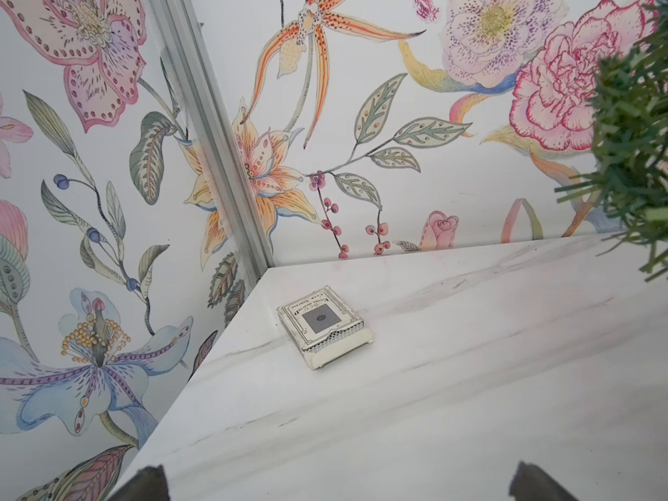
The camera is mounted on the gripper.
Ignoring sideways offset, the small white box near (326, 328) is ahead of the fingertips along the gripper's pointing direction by 0.226 m.
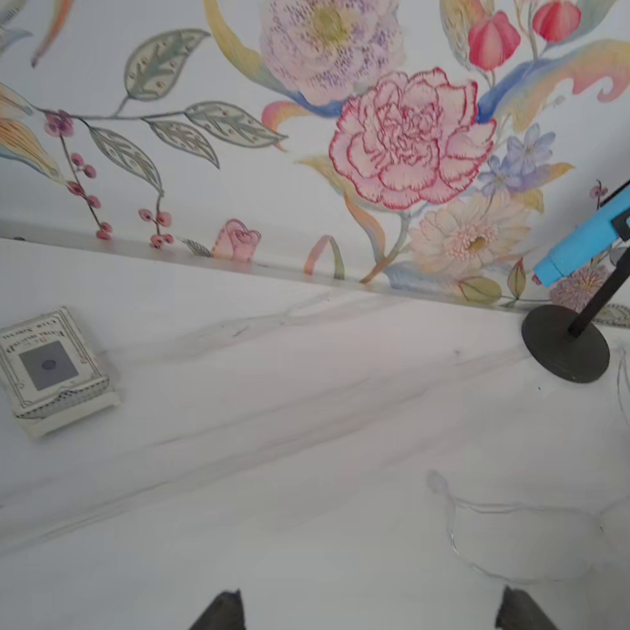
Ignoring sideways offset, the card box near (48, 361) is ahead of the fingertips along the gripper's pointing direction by 0.243 m.
